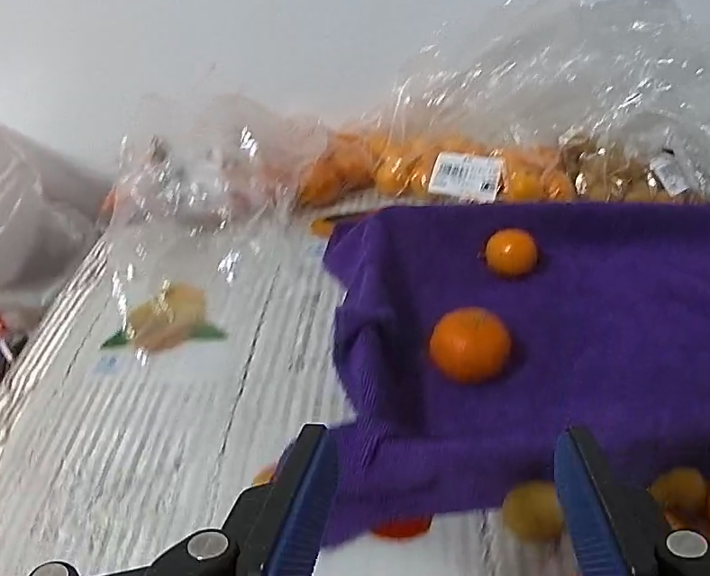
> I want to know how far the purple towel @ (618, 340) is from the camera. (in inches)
about 11.6in
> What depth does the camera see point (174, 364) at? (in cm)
about 32.3cm
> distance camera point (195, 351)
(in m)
about 0.330m
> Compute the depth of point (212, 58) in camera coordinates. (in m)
about 0.506m
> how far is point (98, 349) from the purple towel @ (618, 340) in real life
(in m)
about 0.326m
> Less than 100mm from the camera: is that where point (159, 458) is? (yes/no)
no
